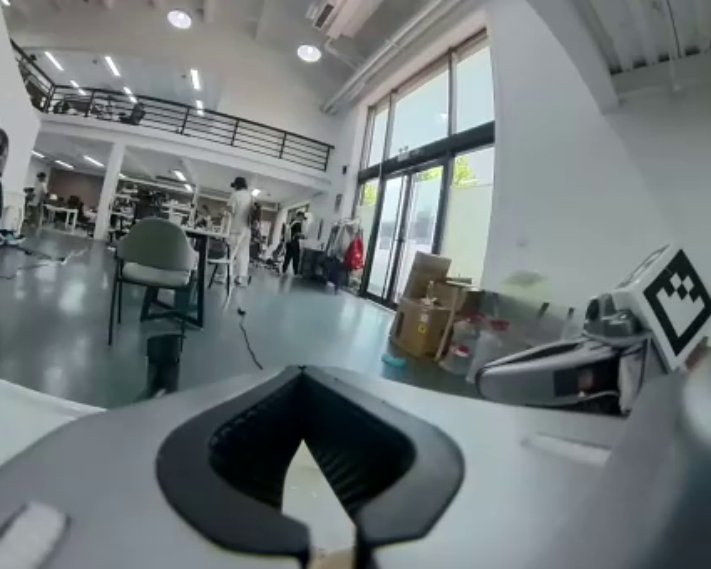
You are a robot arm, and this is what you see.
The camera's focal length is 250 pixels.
farther from viewpoint the spot at (310, 112) vs the spot at (516, 320): The spot at (310, 112).
the spot at (422, 72) vs the spot at (502, 84) farther: The spot at (422, 72).
the spot at (300, 327) camera distance: 2.47 m.
the spot at (231, 124) camera range: 4.86 m.
distance the spot at (517, 86) to the spot at (300, 327): 3.56 m.
the spot at (517, 86) depth (from camera): 2.16 m.
straight-line distance the spot at (310, 112) to the spot at (231, 124): 2.22 m.
Euclidean the spot at (422, 72)–the spot at (516, 320): 4.63 m.
